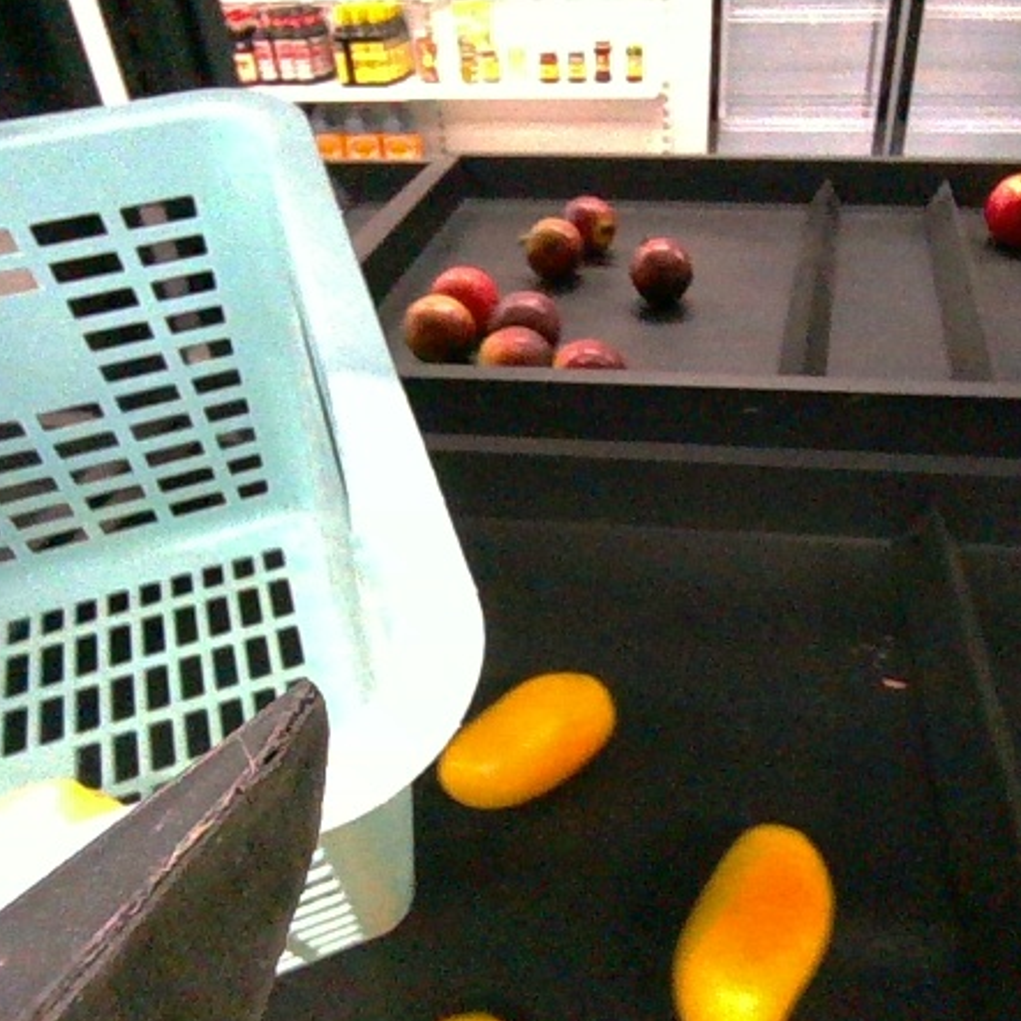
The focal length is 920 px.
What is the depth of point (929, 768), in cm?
59.7
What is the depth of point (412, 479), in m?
0.214
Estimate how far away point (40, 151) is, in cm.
30.7
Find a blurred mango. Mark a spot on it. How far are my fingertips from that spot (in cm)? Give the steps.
Where the fingertips would meet: pixel (701, 723), depth ≈ 10.0 cm
Blurred mango: pixel (754, 936), depth ≈ 44.7 cm
Ahead = object depth − fingertip depth = 44.7 − 10.0 = 34.7 cm
Right of the fingertips ≈ 5.3 cm
Down from the fingertips ≈ 18.2 cm
Distance = √(ahead² + right² + down²) = √(34.7² + 5.3² + 18.2²) = 39.5 cm
